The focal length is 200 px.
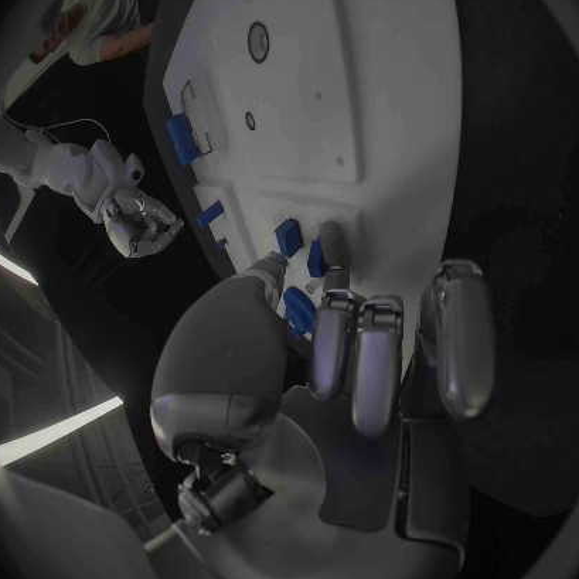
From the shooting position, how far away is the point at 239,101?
122mm

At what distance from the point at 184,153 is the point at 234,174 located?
0.313 ft

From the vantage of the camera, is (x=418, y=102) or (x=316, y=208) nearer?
(x=418, y=102)

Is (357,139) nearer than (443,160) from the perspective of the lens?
No

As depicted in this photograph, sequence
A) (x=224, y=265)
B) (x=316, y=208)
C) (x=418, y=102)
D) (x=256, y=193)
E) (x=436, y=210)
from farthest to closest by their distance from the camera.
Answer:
(x=224, y=265) → (x=256, y=193) → (x=316, y=208) → (x=436, y=210) → (x=418, y=102)

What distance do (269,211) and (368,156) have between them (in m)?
0.108

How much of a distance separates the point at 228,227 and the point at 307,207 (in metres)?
0.176

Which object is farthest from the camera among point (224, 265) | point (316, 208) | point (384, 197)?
point (224, 265)

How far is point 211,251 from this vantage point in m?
0.563

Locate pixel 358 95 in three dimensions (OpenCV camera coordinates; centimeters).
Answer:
(3.4, -7.8, 7.3)

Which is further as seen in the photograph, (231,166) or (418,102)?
(231,166)

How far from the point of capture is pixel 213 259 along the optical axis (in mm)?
628

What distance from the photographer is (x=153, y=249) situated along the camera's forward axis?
0.294m

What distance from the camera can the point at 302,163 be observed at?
4.57 inches

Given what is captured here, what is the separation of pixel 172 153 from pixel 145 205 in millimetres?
197

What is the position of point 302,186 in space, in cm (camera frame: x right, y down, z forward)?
(0.9, -6.4, 13.9)

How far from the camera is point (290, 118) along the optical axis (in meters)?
0.101

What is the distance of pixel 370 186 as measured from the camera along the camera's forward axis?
9.8cm

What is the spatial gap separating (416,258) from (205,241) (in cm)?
58.2

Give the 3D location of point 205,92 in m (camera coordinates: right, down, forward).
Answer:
(-0.087, -0.157, 0.143)

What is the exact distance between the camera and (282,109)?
3.98 inches

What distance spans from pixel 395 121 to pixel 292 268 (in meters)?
0.168

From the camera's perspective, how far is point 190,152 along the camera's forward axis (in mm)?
225
